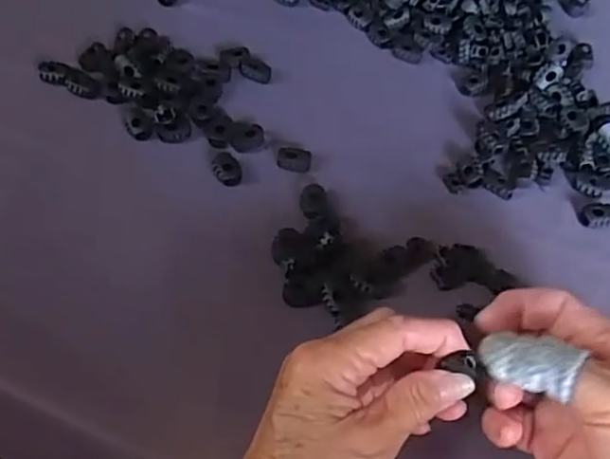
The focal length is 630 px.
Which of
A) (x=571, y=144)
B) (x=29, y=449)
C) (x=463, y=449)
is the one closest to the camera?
(x=463, y=449)

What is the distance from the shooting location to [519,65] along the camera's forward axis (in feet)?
1.541

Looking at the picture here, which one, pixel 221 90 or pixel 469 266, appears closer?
pixel 469 266

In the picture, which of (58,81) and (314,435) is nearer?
(314,435)

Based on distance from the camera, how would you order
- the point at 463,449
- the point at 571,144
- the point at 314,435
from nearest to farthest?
the point at 314,435, the point at 463,449, the point at 571,144

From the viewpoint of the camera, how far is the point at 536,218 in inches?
15.98

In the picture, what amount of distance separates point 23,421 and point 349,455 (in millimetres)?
215

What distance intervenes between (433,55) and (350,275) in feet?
0.699

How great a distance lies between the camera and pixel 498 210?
1.333ft

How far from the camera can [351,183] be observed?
42.1cm

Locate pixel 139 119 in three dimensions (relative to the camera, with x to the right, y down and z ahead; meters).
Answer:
(-0.111, -0.073, 0.424)

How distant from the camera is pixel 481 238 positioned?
392mm

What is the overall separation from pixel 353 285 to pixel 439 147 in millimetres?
136

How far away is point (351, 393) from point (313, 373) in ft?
0.066

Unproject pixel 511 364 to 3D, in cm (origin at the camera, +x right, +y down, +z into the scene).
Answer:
(9.2, 6.0, 28.0)

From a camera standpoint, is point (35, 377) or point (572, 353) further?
point (35, 377)

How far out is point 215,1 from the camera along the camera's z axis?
515 mm

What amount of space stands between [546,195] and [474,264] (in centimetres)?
8.1

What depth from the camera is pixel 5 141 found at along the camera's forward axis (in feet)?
1.358

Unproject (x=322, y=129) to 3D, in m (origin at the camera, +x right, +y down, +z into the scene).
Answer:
(0.012, -0.071, 0.450)

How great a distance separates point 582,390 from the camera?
25.7 centimetres

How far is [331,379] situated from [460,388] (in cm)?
6.4

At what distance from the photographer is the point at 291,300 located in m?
0.359
